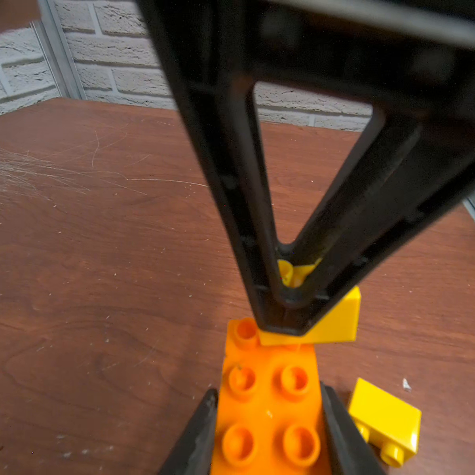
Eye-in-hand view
Query: Would sliding the orange brick seen at (270, 422) rightward in the image start closing the horizontal gap to the small yellow lego brick seen at (386, 419)?
Result: Yes
Query: Judging sizes from this photo as if everything were the same distance away, would you underestimate or overestimate the size of the orange brick seen at (270, 422) relative to the small yellow lego brick seen at (386, 419)?
Result: Overestimate
Query: Suppose a leash fixed at the camera lets a toy go as far as the orange brick seen at (270, 422) at most. Could the toy get to the small yellow lego brick seen at (386, 419)?
Result: No
Query: Would pushing the orange brick seen at (270, 422) to the right, as seen from the camera, move it toward the small yellow lego brick seen at (386, 419)?
Result: Yes
